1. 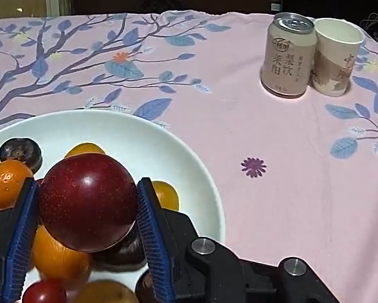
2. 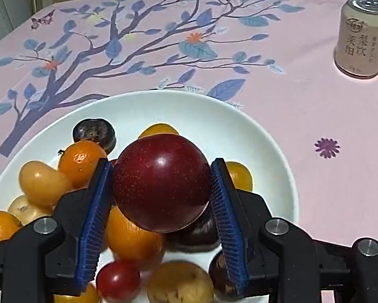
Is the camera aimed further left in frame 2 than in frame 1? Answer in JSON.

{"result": "yes"}

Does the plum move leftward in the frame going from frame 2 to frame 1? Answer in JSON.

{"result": "yes"}

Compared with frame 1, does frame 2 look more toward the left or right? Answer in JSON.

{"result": "left"}

